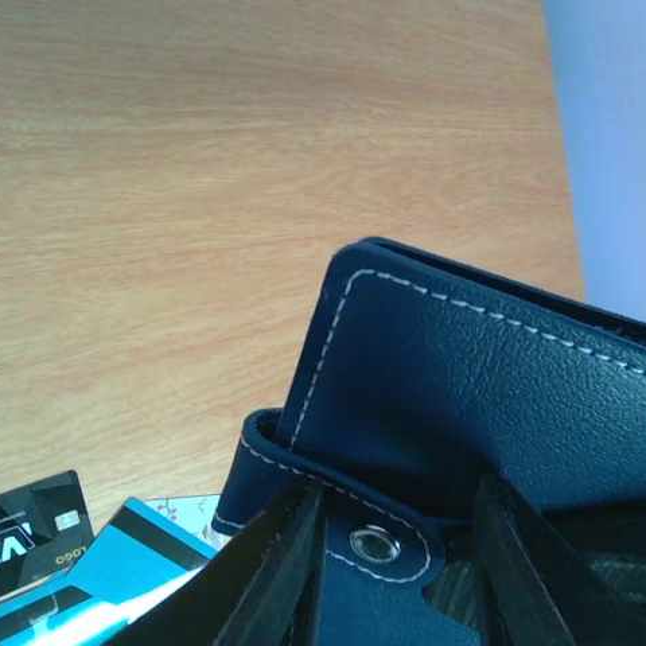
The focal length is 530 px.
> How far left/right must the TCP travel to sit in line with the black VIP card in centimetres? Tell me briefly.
Just about 20.5 cm left.
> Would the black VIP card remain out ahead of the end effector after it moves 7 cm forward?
yes
